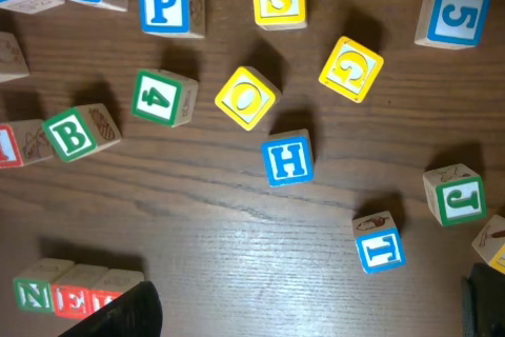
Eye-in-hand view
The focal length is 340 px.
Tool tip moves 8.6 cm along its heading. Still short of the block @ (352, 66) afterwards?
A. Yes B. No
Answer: A.
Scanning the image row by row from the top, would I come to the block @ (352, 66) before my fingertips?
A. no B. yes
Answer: B.
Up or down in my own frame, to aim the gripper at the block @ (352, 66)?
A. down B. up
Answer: B.
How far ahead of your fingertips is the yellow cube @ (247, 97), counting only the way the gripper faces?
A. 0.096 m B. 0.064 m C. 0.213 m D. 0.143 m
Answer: D.
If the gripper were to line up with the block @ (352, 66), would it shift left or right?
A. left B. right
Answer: B.
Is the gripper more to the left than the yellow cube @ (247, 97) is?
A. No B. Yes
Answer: A.
